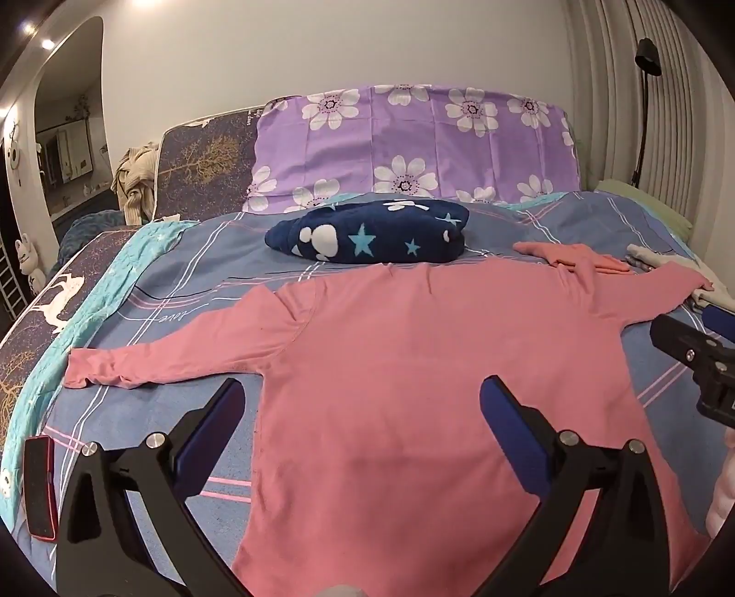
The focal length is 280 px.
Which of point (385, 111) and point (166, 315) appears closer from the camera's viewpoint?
point (166, 315)

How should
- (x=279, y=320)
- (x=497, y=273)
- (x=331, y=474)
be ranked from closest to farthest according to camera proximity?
(x=331, y=474) < (x=279, y=320) < (x=497, y=273)

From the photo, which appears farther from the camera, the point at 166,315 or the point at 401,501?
the point at 166,315

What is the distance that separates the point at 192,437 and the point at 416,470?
0.558 feet

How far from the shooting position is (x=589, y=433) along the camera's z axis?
174mm

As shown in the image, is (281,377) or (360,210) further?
(360,210)

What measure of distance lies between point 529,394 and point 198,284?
23.39 inches

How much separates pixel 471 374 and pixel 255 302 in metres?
0.284

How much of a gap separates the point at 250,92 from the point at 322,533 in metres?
1.473

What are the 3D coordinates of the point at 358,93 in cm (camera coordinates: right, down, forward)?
(-3.4, -85.5, 95.6)

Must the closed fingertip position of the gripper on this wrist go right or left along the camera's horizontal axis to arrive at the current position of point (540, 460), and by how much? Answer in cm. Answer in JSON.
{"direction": "right", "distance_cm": 4.9}

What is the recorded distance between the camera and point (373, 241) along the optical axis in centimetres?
49.8

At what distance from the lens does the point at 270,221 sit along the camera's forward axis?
0.788 metres

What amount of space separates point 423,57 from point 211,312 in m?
1.334

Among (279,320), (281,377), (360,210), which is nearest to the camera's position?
(281,377)

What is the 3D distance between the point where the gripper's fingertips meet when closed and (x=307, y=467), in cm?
12.0

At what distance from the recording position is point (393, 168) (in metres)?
0.997

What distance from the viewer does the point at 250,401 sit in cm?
24.9

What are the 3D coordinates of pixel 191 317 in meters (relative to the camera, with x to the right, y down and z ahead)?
(-0.283, 0.028, 0.399)

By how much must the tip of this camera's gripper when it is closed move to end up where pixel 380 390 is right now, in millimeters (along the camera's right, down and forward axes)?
(13, 47, 117)

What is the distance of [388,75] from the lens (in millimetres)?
966

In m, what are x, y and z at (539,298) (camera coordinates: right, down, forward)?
(0.236, -0.002, 0.338)

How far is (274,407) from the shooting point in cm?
23.5

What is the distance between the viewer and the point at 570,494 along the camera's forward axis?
4.1cm

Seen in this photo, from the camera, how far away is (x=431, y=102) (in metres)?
0.952

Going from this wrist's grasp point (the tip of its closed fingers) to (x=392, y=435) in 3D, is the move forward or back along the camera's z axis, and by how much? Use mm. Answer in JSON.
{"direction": "forward", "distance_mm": 79}

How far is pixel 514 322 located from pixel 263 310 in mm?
315
